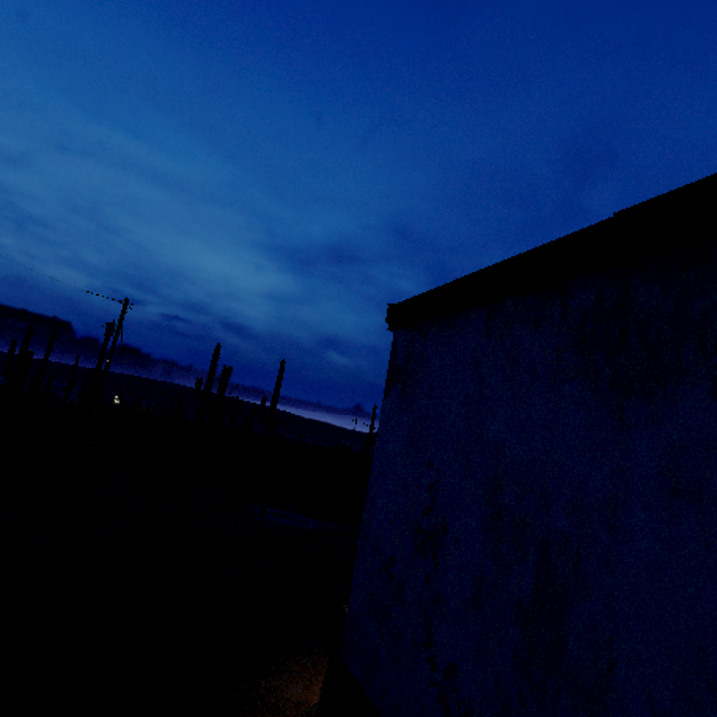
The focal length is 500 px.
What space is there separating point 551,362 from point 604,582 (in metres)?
1.20

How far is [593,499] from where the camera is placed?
2.63 meters

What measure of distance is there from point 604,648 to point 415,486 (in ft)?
6.60

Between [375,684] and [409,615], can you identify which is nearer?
[409,615]

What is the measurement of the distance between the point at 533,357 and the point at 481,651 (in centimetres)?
180

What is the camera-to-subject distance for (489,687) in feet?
10.1

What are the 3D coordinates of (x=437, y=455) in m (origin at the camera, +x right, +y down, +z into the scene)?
(0.65, 0.75, 4.09)

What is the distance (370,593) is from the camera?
15.4ft

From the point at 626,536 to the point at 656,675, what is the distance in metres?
0.52

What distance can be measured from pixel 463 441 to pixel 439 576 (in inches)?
37.8

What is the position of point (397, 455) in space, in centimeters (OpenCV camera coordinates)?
(37, 88, 476)

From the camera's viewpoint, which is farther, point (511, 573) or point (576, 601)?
point (511, 573)

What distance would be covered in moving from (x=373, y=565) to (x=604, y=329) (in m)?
3.08

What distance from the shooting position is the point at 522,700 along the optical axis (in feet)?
9.26

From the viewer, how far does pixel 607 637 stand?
2420 mm

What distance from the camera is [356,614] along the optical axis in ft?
16.0

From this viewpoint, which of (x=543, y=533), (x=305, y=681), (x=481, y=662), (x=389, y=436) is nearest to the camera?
(x=543, y=533)

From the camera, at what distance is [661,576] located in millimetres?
2234

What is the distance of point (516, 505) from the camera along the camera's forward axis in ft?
10.3

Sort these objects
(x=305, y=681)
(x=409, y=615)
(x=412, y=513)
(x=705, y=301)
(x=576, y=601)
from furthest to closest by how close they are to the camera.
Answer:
(x=305, y=681)
(x=412, y=513)
(x=409, y=615)
(x=576, y=601)
(x=705, y=301)

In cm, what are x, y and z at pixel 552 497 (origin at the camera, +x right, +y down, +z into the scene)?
(109, 76, 288)

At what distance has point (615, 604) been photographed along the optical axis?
7.91 ft

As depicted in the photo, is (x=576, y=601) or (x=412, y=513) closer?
(x=576, y=601)
